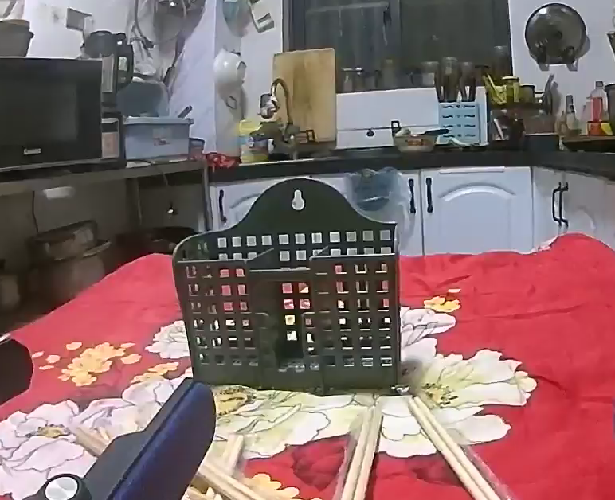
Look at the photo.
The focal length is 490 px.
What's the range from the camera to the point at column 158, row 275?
77.8 centimetres
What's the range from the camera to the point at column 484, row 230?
170.3 centimetres
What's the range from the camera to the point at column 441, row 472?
24.9 centimetres
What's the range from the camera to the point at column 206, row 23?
213.5 centimetres
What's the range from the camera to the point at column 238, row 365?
38.8 centimetres
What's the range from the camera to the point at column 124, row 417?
34.5 centimetres
